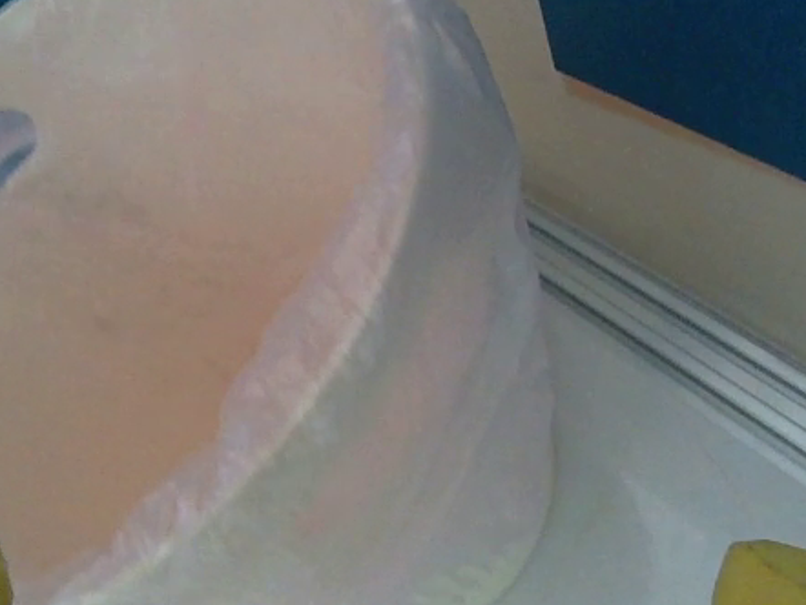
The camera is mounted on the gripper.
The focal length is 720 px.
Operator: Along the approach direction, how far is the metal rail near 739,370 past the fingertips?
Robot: Approximately 11.3 inches.
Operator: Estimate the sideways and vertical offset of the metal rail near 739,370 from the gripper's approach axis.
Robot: It's 8.7 inches right and 5.6 inches down in the gripper's frame.
